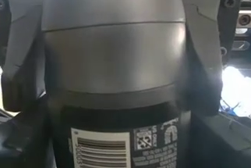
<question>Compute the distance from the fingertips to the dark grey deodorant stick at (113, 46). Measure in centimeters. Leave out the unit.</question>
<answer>5.1</answer>
